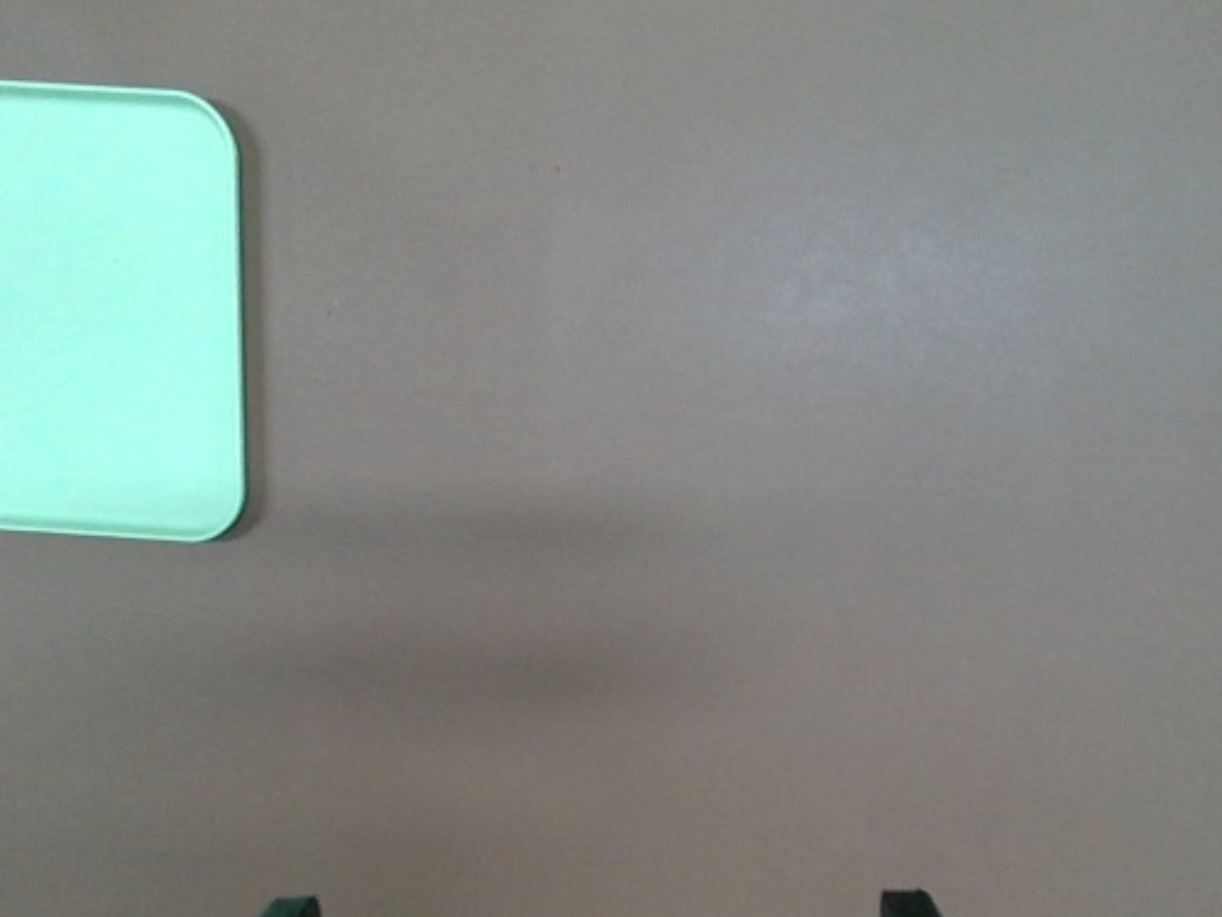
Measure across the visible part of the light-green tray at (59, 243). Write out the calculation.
Physical size ≈ 26.6 cm
Edge pixels: (61, 86), (61, 531)
Apparent size = 531 - 86 = 445 px
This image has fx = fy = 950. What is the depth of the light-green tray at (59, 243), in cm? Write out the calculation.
Distance from the camera = focal length · physical size / apparent size = 950 · 26.6 / 445 = 56.8 cm
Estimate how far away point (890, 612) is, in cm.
59.3
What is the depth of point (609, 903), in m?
0.637
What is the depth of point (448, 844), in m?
0.634
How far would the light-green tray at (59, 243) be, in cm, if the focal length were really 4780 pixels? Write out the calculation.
Distance from the camera = focal length · physical size / apparent size = 4780 · 26.6 / 445 = 285.7 cm
